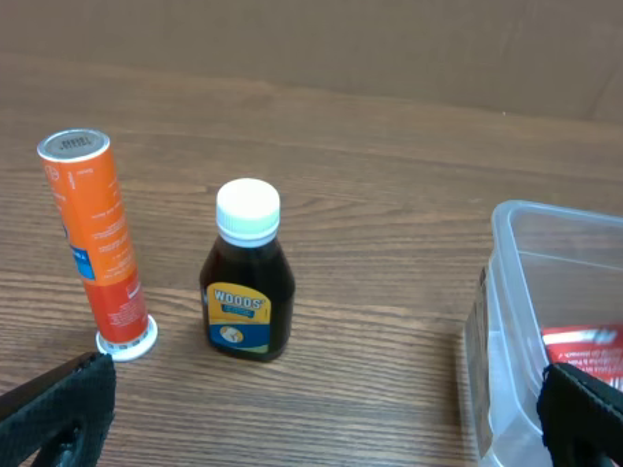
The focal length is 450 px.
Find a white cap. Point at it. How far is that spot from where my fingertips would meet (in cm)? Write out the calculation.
Where the fingertips would meet: pixel (321, 379), depth ≈ 9.5 cm
White cap: pixel (247, 195), depth ≈ 20.8 cm
Forward = object depth − fingertip depth = 20.8 − 9.5 = 11.3 cm
Right of the fingertips ≈ -3.6 cm
Down from the fingertips ≈ -4.6 cm
Distance = √(forward² + right² + down²) = √(11.3² + (-3.6)² + (-4.6)²) = 12.7 cm
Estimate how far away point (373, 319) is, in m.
0.30
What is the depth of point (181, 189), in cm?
38.9
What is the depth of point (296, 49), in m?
0.56
